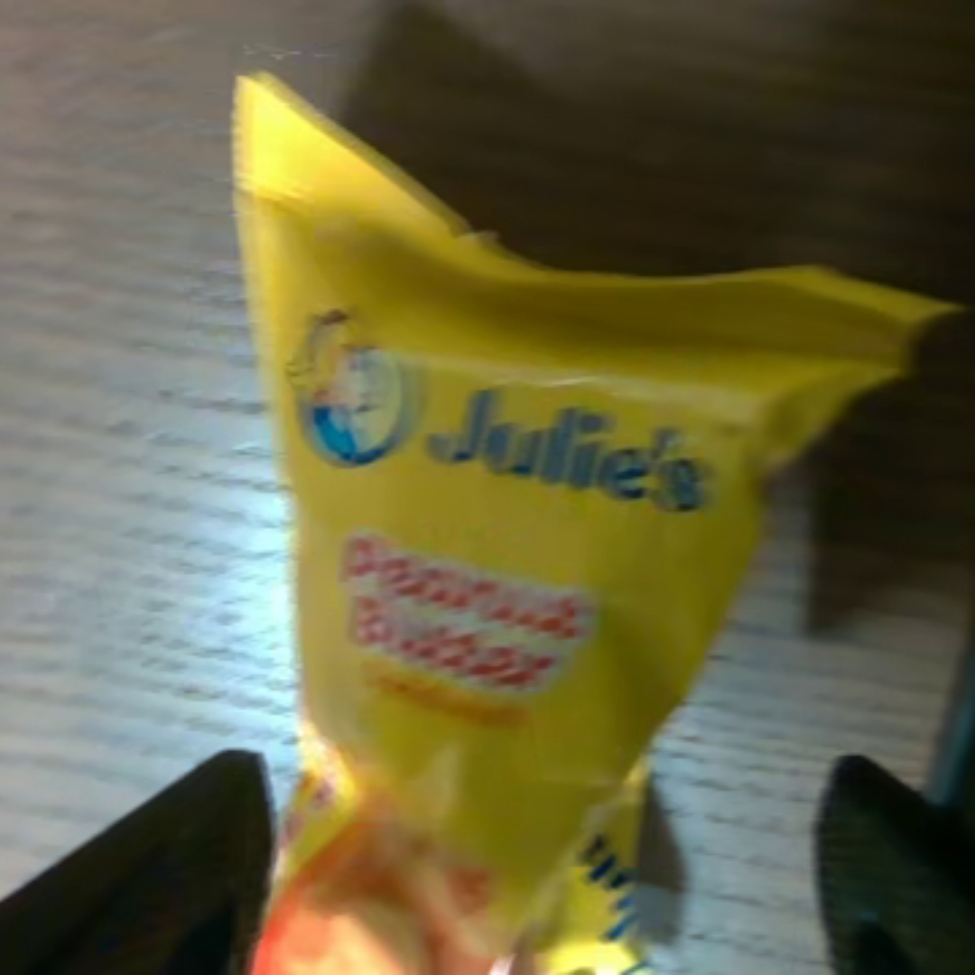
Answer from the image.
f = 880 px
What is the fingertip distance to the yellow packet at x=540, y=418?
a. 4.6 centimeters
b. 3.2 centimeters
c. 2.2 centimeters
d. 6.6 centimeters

a. 4.6 centimeters

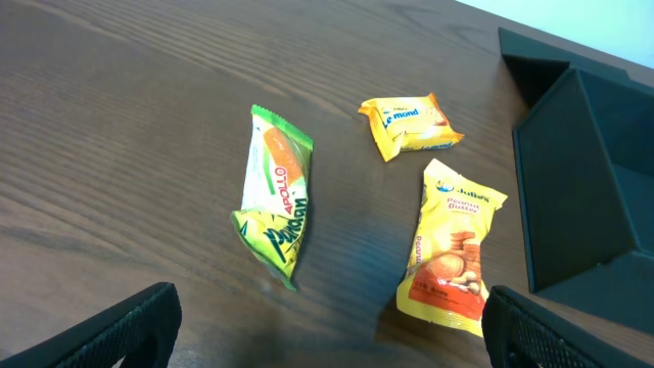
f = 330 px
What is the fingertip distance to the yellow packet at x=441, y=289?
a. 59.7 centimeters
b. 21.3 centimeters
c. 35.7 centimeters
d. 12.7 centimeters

d. 12.7 centimeters

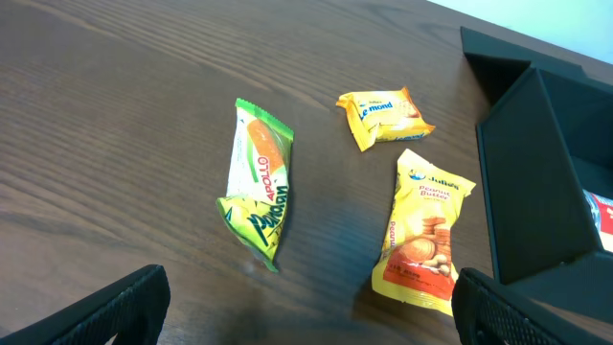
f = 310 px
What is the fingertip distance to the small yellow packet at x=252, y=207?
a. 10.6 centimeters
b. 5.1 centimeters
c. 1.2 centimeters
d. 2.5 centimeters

a. 10.6 centimeters

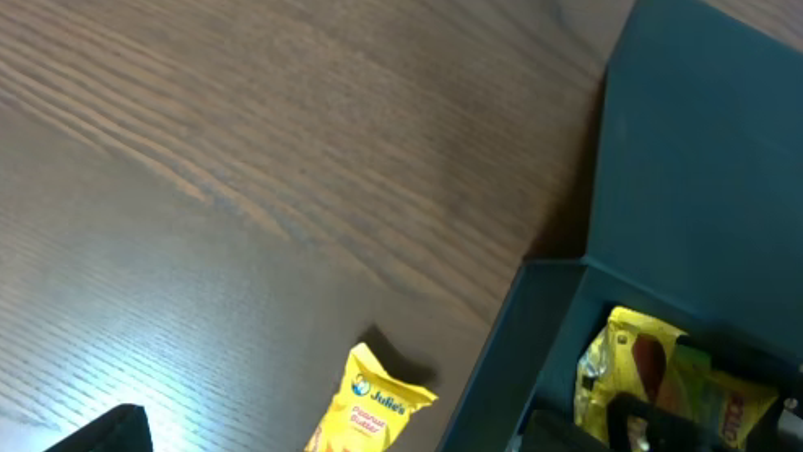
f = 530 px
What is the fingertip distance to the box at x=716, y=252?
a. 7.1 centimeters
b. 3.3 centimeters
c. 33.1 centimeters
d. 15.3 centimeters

c. 33.1 centimeters

